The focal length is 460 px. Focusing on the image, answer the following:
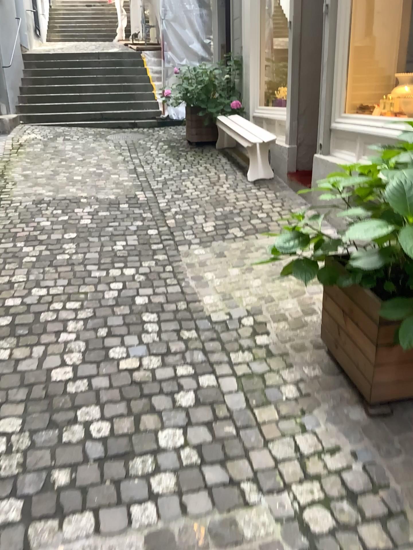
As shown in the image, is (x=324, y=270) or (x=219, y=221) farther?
(x=219, y=221)

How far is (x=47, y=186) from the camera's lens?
4789 mm

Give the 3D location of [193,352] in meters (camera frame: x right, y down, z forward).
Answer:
(-0.06, 0.44, 2.42)

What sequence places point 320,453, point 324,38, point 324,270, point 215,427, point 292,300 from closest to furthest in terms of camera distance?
point 320,453 < point 215,427 < point 324,270 < point 292,300 < point 324,38

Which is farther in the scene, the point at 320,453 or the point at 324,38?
the point at 324,38

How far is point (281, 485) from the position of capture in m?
1.69

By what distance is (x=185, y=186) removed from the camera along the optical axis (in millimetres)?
4973

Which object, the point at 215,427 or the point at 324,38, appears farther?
the point at 324,38

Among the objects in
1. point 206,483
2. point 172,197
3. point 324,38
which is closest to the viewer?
point 206,483

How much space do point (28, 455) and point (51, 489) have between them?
19cm

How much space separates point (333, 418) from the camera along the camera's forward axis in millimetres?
1950

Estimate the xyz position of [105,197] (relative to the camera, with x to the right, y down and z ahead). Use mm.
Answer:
(-990, -706, 4555)

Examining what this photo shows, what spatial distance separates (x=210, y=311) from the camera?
9.10 ft

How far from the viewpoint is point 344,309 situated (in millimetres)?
2035

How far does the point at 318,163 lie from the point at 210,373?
7.96 ft

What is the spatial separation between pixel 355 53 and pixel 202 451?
329cm

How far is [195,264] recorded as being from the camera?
3.34 m

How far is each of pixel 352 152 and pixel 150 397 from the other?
2501mm

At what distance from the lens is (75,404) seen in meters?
2.03

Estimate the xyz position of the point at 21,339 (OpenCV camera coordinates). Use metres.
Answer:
(-0.98, 0.38, 2.45)

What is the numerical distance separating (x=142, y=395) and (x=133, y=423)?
18cm

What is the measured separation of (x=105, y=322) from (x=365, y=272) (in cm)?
150

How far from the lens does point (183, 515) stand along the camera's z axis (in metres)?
1.60
